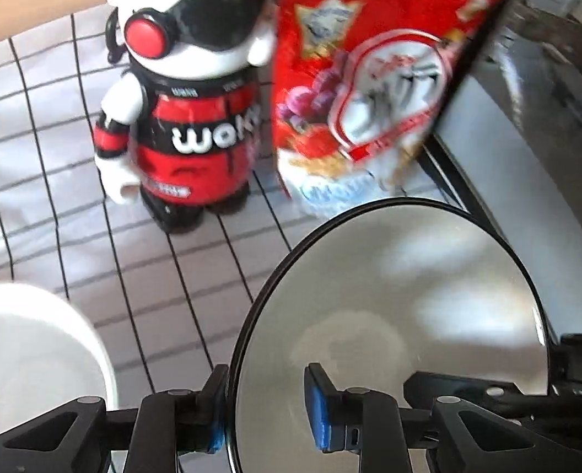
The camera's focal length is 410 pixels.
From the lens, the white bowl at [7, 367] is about 25cm away.
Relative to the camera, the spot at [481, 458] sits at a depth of 6cm.
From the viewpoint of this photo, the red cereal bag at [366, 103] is 27cm away.
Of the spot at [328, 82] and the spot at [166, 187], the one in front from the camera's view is the spot at [328, 82].
